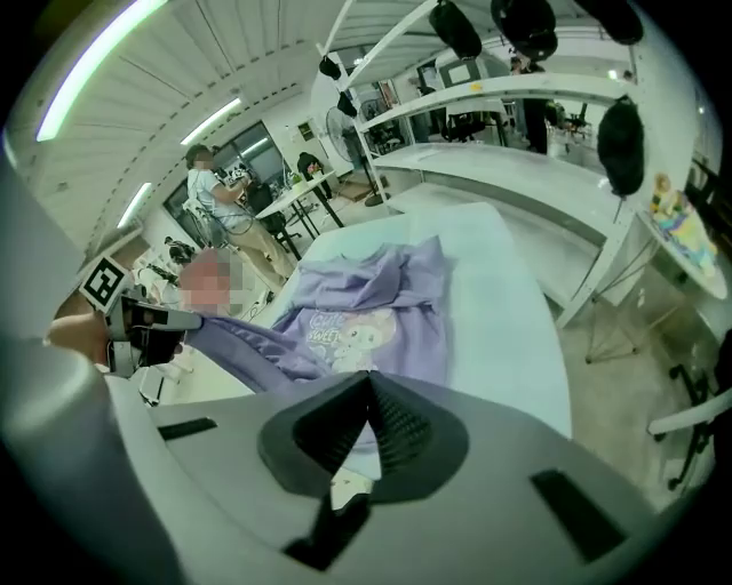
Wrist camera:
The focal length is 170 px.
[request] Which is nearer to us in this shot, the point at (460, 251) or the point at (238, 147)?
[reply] The point at (460, 251).
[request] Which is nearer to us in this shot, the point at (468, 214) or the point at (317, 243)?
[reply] The point at (468, 214).
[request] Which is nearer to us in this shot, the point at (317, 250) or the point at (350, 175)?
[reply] The point at (317, 250).
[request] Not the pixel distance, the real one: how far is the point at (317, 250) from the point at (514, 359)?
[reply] ~23.2 inches.
